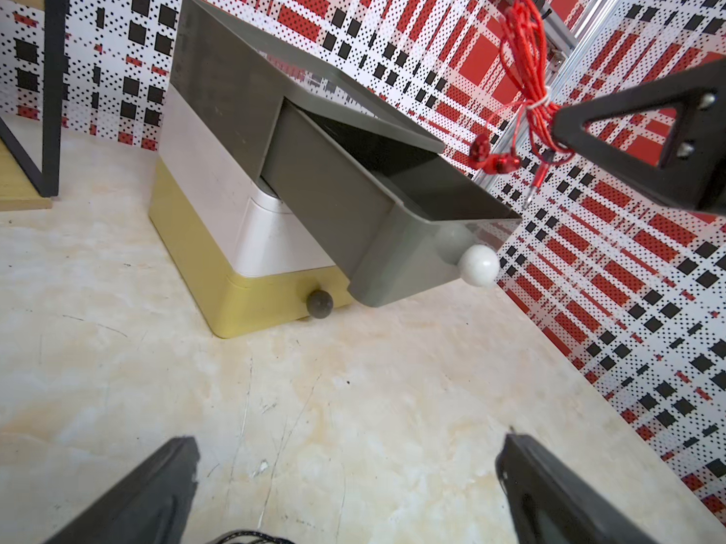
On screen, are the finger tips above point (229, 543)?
Yes.

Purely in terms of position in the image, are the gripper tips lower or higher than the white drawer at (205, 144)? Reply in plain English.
The gripper tips are lower in the image.

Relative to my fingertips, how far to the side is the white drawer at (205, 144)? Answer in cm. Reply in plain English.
Laterally, the white drawer at (205, 144) lies away from the gripper tips by 12.3 cm to the left.

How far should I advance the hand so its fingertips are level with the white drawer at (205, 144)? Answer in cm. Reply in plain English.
Measured along the approach axis, the fingertips are short of the white drawer at (205, 144) by 23.5 cm.

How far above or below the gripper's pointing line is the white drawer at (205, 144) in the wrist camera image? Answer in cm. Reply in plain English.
To bring the jaws onto the white drawer at (205, 144) vertically in the wrist view, the gripper should travel 4.8 cm up.

